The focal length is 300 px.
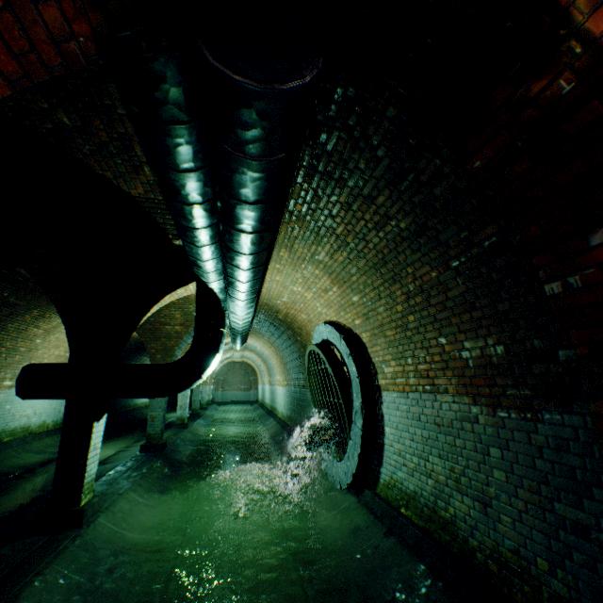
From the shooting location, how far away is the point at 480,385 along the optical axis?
3000 millimetres

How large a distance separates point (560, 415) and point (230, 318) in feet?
21.2

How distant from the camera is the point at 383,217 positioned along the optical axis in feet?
11.5

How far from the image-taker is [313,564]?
4.05 meters

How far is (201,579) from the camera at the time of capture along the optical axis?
3.96m

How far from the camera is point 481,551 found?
2.92m

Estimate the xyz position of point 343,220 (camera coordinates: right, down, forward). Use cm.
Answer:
(56, -107, 400)

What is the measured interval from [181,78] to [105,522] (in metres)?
6.03

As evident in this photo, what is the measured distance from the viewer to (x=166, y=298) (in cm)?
626

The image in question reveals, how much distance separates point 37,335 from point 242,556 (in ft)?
33.4

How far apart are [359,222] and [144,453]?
924cm

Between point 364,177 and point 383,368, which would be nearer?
point 364,177

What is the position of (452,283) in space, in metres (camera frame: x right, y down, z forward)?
(1.60, -0.19, 3.19)

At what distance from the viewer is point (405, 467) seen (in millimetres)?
4262

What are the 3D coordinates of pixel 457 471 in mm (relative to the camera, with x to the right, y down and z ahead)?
(1696, 1850, 3279)

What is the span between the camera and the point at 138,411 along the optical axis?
22.4 metres

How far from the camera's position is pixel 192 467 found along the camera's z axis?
28.4 feet

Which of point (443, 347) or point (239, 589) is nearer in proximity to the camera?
point (443, 347)

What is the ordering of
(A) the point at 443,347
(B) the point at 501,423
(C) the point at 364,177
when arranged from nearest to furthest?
(B) the point at 501,423 < (C) the point at 364,177 < (A) the point at 443,347

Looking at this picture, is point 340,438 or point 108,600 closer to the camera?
point 108,600

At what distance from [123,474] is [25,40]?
8149mm

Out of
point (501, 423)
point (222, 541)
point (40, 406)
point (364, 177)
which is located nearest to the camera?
point (501, 423)

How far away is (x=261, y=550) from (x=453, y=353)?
420 centimetres
